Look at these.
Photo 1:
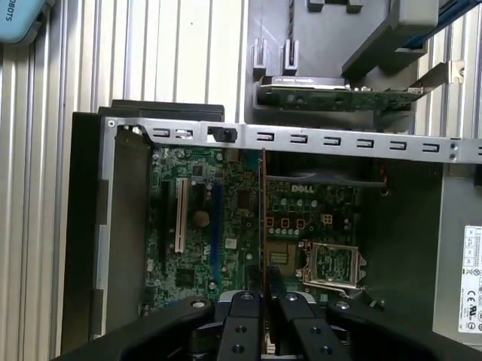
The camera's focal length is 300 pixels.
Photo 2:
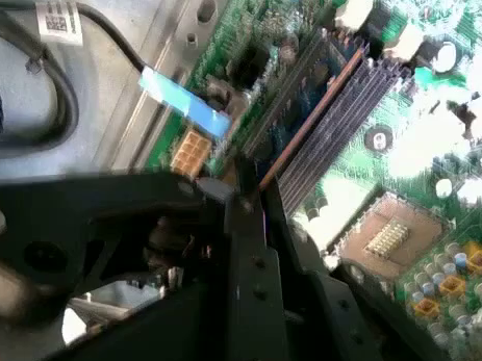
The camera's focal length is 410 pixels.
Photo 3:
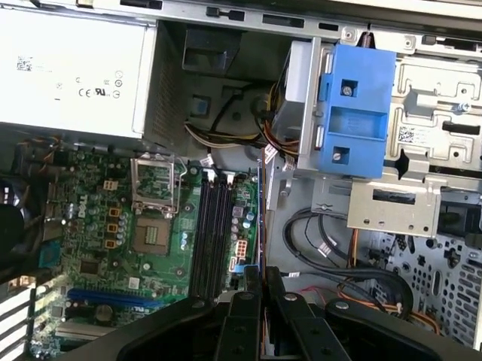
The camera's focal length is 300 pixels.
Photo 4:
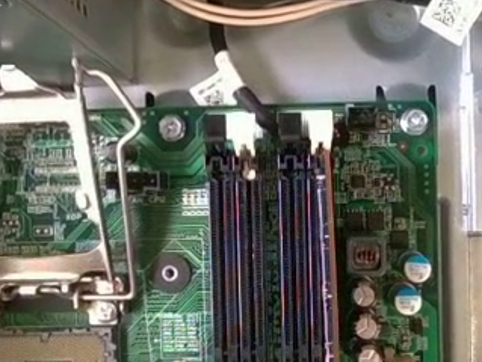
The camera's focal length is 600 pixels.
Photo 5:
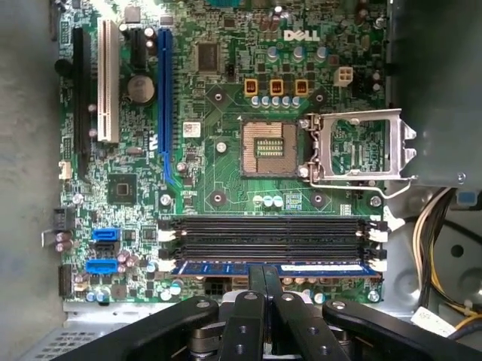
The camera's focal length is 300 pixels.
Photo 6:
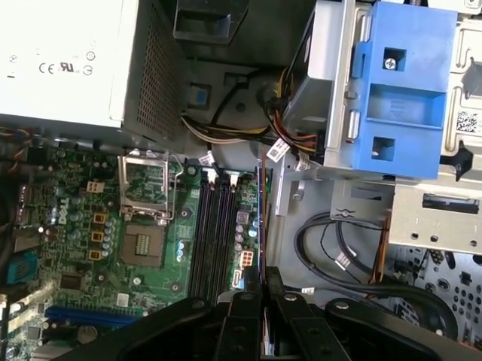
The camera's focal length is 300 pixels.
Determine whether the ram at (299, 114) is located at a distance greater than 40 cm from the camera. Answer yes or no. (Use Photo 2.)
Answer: no
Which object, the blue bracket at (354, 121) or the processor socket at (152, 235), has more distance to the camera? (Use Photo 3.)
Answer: The processor socket is further.
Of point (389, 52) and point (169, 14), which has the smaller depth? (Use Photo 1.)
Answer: Point (389, 52) is the nearer one.
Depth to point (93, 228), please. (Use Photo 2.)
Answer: 8.3 cm.
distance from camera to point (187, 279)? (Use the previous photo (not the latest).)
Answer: Maybe 22.6 cm.
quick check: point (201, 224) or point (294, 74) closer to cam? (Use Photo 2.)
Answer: That's point (201, 224).
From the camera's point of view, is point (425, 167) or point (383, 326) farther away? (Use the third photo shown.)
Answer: Point (425, 167), by depth.
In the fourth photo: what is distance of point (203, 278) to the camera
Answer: About 18.0 cm.
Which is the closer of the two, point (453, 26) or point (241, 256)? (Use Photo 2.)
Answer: Point (241, 256) is nearer the lens.
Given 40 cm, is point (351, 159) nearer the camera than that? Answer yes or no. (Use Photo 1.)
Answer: yes
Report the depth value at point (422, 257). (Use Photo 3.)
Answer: I'd say 27.0 cm.
